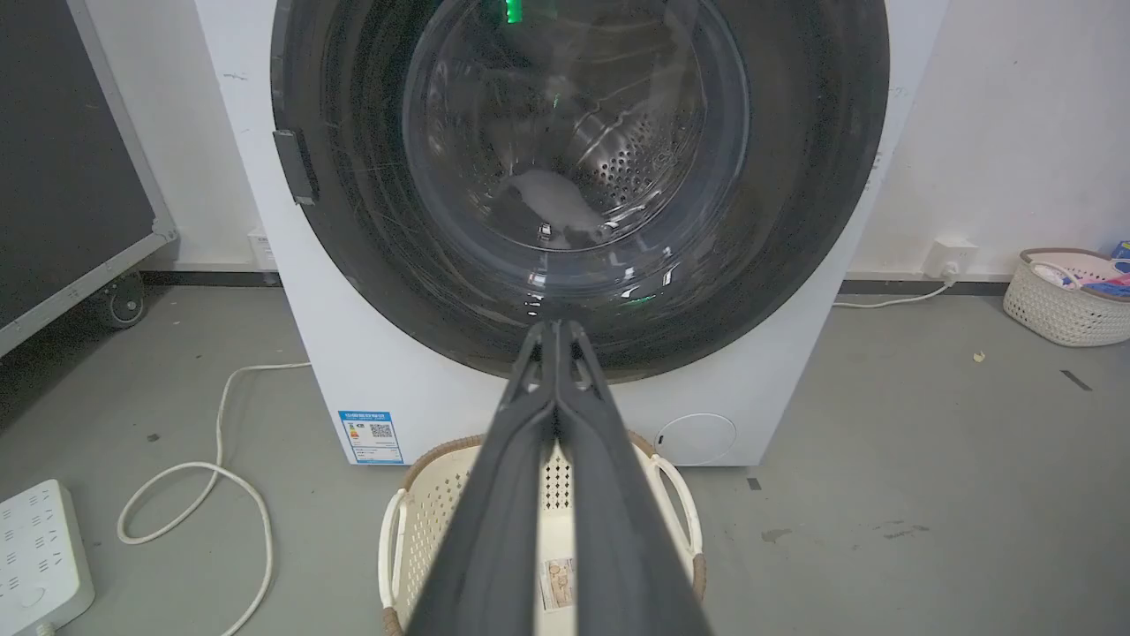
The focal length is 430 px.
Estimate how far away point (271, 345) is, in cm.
91.6
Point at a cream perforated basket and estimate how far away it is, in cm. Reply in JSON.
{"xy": [421, 506], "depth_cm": 49.8}
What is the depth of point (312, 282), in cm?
45.5
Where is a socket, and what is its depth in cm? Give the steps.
Position in the image: (951, 250)
Edge pixels: (940, 278), (959, 238)
Apparent size = √((959 − 940)² + (278 − 238)²) = 44 px
Real size ≈ 10.7 cm
Depth = focal length × real size / apparent size = 430 × 10.7 / 44 = 104.6 cm
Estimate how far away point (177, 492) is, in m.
0.622
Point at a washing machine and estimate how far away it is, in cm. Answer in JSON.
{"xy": [602, 162], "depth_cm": 44.2}
